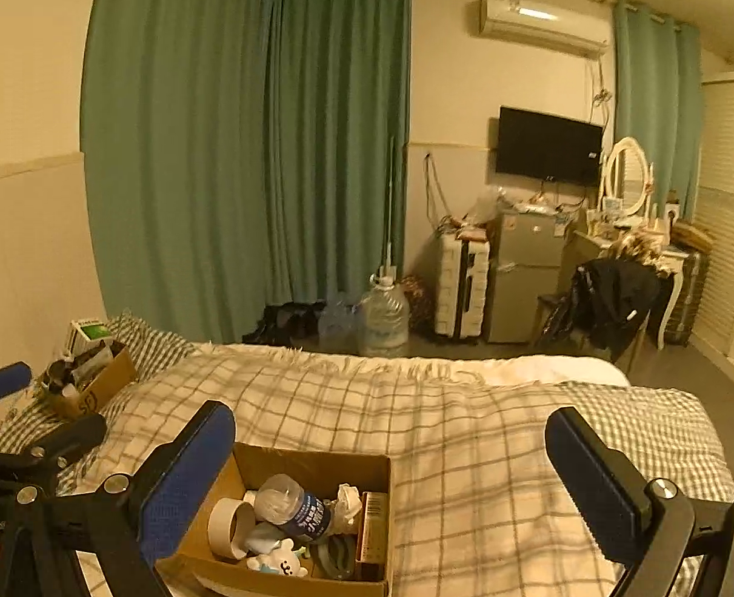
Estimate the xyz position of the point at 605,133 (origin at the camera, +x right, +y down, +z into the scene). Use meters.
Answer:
(1.592, -1.123, 1.969)

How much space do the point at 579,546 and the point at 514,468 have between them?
0.485ft

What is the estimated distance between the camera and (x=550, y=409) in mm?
510

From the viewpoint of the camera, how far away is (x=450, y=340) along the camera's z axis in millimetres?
2204

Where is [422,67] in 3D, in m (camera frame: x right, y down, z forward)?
(0.328, -1.465, 2.030)

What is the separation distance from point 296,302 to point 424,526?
2.335 meters

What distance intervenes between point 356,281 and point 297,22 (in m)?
1.868

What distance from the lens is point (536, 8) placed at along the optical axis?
1.606 metres

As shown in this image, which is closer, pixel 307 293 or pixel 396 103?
pixel 396 103

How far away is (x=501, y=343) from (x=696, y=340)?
1.546 metres

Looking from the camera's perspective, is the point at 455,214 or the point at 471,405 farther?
the point at 455,214

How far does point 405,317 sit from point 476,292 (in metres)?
0.440

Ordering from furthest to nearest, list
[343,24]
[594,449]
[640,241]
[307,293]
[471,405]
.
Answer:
[307,293], [343,24], [640,241], [471,405], [594,449]

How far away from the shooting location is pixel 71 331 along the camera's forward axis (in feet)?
2.041

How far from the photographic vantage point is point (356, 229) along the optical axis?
8.017 feet

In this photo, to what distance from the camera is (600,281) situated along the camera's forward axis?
49.90 inches

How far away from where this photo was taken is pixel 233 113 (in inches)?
68.71

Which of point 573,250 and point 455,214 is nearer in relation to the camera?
point 573,250

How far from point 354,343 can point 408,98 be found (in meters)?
1.537

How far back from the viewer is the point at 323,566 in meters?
0.364

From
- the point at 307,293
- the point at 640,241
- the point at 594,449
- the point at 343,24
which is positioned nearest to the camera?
the point at 594,449

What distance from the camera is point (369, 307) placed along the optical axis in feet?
6.255

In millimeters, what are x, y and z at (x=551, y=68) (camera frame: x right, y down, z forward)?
(1176, -1511, 1880)
